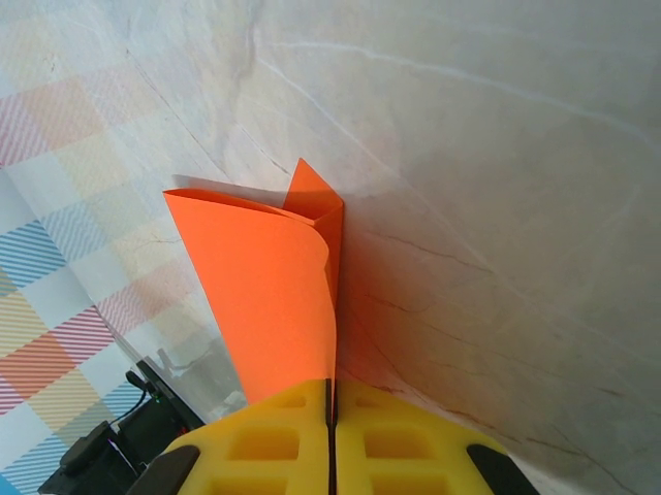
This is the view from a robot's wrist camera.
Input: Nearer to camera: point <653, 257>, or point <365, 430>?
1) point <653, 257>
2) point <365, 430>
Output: 1) point <653, 257>
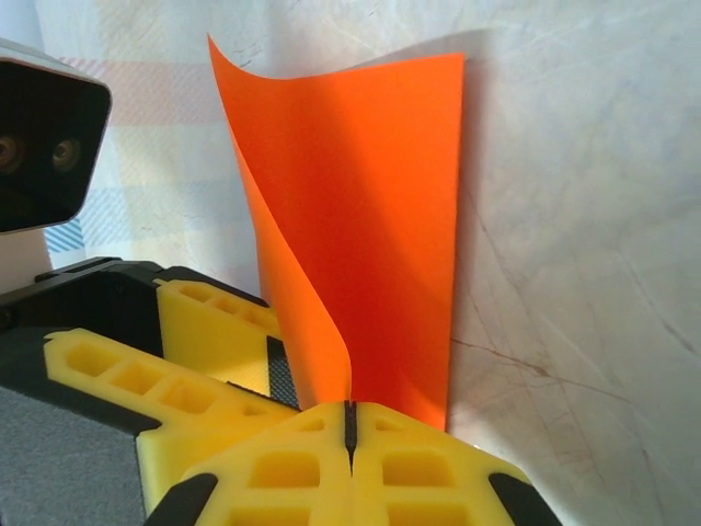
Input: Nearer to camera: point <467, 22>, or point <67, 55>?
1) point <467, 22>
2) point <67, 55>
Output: 1) point <467, 22>
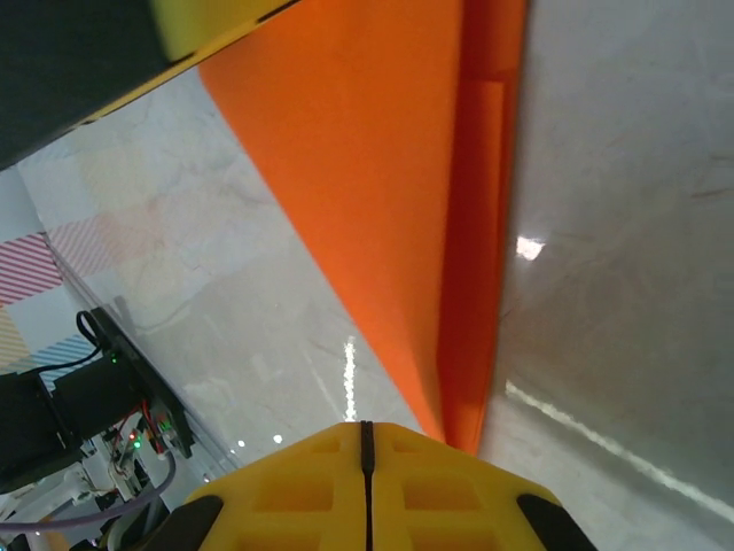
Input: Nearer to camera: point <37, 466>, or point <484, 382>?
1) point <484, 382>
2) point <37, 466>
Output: 1) point <484, 382>
